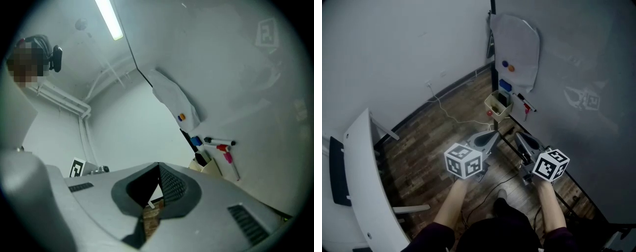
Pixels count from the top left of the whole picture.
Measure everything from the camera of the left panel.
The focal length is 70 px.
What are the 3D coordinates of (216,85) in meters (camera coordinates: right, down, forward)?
(0.098, -0.068, 0.093)

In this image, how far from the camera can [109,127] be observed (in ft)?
5.615

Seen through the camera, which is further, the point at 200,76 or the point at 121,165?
the point at 121,165

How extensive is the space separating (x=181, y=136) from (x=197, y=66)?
58.71 inches

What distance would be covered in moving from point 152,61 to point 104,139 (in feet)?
6.645

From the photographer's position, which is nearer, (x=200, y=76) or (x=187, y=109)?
(x=200, y=76)

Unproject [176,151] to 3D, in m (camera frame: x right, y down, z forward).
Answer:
(0.392, 0.513, 1.429)

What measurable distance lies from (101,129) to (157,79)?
2.117 meters

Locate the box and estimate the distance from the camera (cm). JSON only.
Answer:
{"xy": [209, 167], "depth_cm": 21.7}

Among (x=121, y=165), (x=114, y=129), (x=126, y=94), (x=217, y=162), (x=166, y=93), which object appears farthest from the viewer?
(x=126, y=94)

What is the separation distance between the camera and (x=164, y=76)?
0.218 meters

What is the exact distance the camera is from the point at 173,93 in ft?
0.839

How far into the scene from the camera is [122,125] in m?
1.688

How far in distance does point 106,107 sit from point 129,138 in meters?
1.227

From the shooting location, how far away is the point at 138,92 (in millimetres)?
1899

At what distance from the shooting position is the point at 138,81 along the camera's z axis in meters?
2.009

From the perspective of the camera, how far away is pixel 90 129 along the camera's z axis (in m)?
1.675

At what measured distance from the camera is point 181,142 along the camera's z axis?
146.5 cm
